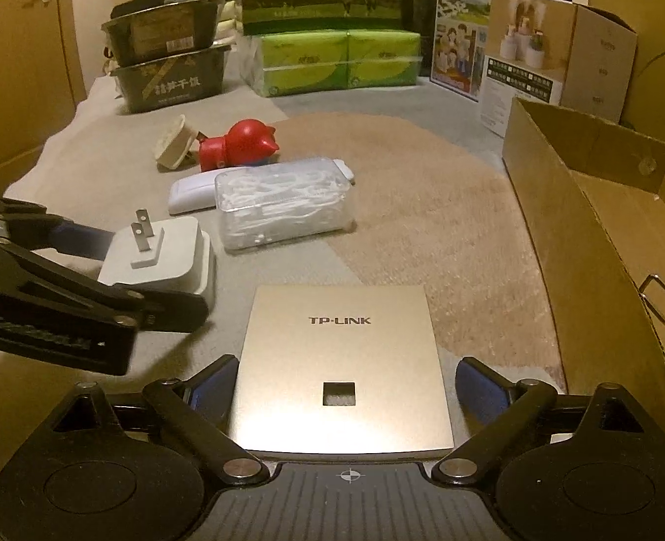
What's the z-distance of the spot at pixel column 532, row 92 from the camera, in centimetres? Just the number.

31.1

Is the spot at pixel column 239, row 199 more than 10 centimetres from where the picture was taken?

Yes

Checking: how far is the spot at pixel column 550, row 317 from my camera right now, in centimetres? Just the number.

17.4

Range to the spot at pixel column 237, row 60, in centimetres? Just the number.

57.1

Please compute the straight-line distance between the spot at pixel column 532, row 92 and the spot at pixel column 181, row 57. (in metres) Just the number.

0.480

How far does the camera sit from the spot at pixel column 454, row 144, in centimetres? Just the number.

35.1

